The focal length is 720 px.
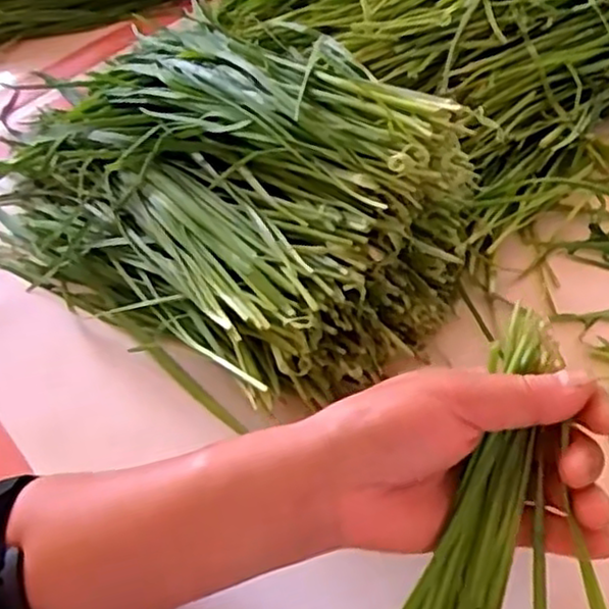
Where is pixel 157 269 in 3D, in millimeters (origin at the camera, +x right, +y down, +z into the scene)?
(-82, -20, 416)

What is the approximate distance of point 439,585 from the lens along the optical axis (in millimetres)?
287

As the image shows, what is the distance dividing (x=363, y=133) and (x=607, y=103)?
221mm

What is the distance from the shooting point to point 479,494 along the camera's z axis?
28.9 centimetres

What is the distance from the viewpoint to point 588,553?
10.84 inches

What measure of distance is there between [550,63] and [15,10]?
0.444m

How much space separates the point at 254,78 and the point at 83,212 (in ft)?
0.481

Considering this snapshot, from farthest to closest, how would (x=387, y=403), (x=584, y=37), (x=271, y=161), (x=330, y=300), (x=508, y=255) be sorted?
(x=584, y=37), (x=508, y=255), (x=271, y=161), (x=330, y=300), (x=387, y=403)

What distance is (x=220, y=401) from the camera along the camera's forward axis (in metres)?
0.415

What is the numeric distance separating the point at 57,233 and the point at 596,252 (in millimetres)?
336

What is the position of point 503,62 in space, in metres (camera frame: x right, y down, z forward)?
(0.134, -0.163, 0.469)

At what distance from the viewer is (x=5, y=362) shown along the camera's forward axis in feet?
1.437

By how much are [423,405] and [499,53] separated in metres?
0.299

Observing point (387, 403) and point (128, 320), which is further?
point (128, 320)

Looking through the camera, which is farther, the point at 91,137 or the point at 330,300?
the point at 91,137

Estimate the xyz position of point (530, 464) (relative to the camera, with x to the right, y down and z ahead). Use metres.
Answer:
(0.092, 0.065, 0.293)

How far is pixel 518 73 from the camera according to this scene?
0.465 meters

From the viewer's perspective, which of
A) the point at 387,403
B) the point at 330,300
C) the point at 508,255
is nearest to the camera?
the point at 387,403

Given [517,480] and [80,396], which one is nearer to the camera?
[517,480]

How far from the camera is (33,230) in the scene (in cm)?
49.0

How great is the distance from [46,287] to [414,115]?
0.259m

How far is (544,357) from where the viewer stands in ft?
0.988

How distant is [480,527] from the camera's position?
0.287 meters
